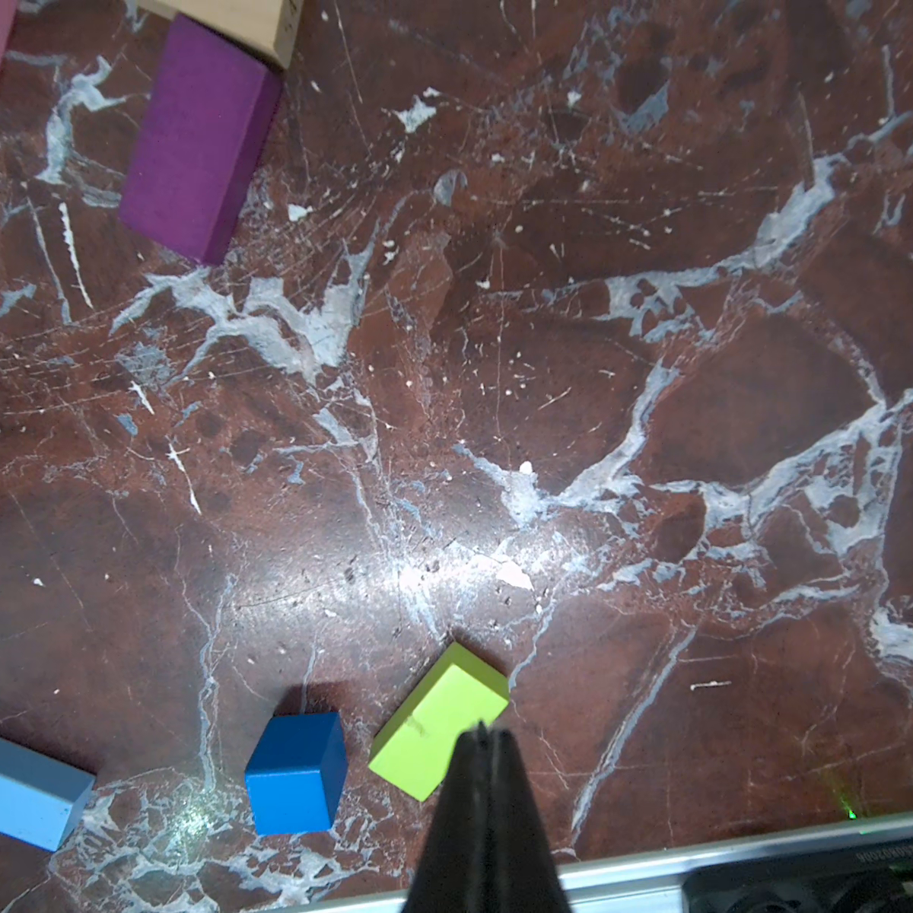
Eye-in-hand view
Would moving the lime-green painted wooden brick @ column 460, row 695 leftward in the camera view bring it horizontally closer to the purple brick @ column 217, row 93?
A. no
B. yes
B.
Which side of the purple brick @ column 217, row 93 is the inner side, facing the lime-green painted wooden brick @ column 460, row 695, in the image, left or right?
A. left
B. right
B.
Trimming the image from the top edge downward, which of the purple brick @ column 217, row 93 or the lime-green painted wooden brick @ column 460, row 695 stays visible longer?
A. the lime-green painted wooden brick
B. the purple brick
A.
